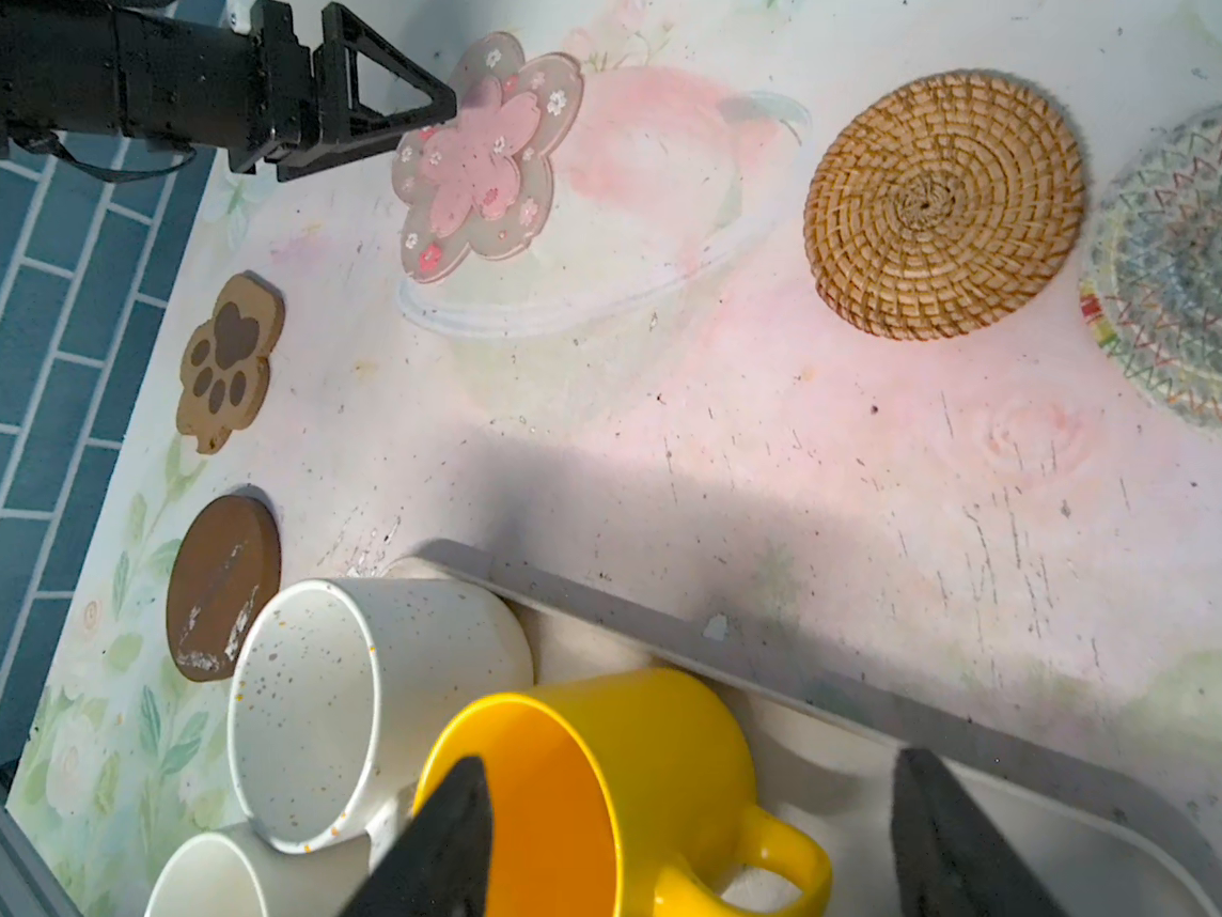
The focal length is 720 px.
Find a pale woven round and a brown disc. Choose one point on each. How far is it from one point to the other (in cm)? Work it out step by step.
Pale woven round: pixel (946, 197), depth ≈ 29.2 cm
Brown disc: pixel (220, 584), depth ≈ 46.8 cm
Difference across the image ≈ 45.0 cm
Depth difference = 46.8 - 29.2 = 17.6 cm
Total distance = sqrt(difference across the image^2 + depth difference^2) = sqrt(45.0^2 + 17.6^2) = 48.3 cm
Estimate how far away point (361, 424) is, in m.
0.451
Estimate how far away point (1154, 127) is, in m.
0.263
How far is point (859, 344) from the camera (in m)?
0.299
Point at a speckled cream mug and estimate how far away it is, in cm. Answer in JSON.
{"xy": [398, 628], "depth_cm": 27.5}
